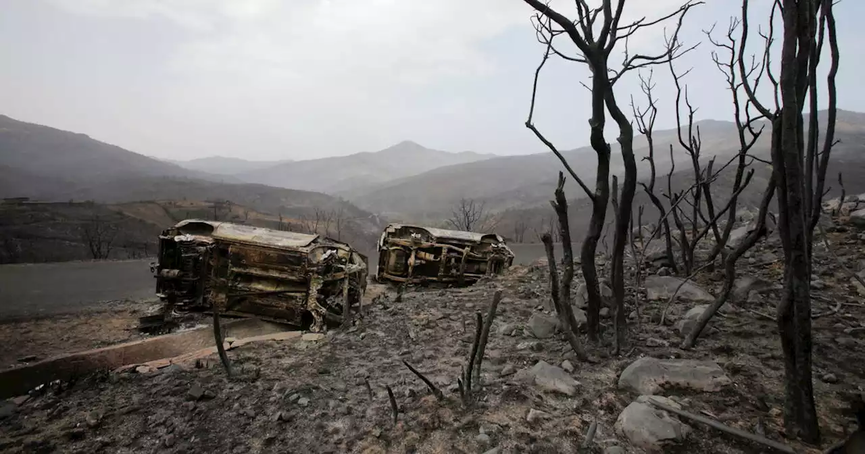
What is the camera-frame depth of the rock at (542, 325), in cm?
455.9
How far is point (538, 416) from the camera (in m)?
2.96
